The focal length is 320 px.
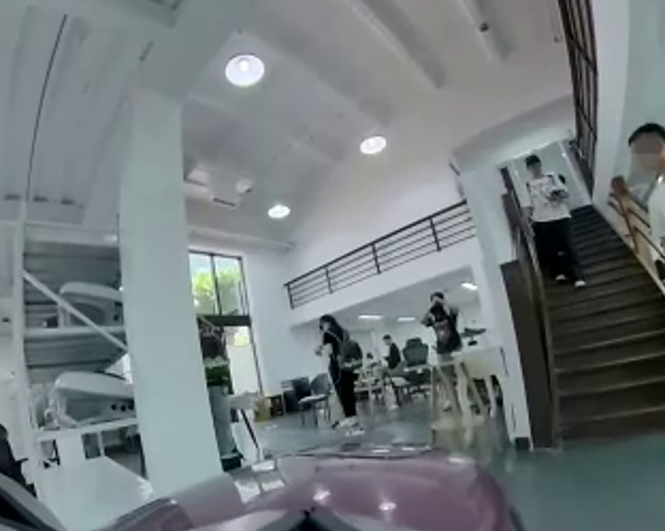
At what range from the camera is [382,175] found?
25.835ft

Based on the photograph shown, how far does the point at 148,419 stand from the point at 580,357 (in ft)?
10.418

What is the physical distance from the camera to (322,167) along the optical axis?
28.369 feet

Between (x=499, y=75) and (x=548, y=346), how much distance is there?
6.258 meters

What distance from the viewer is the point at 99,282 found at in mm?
1719

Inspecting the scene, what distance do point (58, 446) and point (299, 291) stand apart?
6418 millimetres

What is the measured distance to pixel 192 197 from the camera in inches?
269.10

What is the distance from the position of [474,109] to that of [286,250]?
5.788m

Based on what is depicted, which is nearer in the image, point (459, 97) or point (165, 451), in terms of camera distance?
point (165, 451)

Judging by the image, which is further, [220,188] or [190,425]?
[220,188]

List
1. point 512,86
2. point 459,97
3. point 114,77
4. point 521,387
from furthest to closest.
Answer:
point 459,97, point 512,86, point 521,387, point 114,77

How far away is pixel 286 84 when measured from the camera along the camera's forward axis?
5.978 m

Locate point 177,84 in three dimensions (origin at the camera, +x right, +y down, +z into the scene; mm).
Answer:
(-802, -1017, 1616)

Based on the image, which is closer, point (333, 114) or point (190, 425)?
point (190, 425)

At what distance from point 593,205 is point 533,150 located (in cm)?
214.2

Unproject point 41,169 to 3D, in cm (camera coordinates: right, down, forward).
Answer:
(-217.0, -87.4, 198.6)

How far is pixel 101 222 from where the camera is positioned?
8.016 ft

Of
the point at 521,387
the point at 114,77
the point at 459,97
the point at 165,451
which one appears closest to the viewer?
the point at 165,451

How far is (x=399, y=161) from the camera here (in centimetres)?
769.3

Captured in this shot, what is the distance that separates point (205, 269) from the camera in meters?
7.699

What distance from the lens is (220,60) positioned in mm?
4873

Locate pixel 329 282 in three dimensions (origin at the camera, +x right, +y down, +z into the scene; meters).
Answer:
(-0.078, 0.410, 8.018)

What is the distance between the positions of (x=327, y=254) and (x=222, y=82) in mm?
4494
